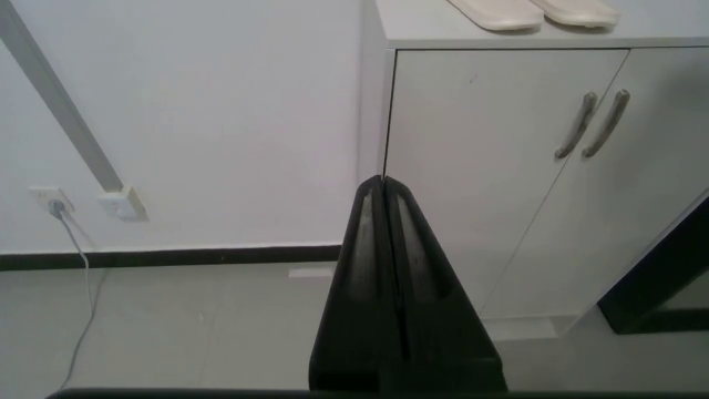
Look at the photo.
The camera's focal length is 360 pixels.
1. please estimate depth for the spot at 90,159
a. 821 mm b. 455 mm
a. 821 mm
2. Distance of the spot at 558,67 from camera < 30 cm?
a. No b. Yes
a. No
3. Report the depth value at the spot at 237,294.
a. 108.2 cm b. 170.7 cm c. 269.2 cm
a. 108.2 cm
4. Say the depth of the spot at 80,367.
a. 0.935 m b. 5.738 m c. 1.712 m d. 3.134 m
a. 0.935 m
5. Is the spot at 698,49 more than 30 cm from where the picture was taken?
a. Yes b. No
a. Yes
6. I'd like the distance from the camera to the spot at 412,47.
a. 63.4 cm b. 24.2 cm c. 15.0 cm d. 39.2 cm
d. 39.2 cm
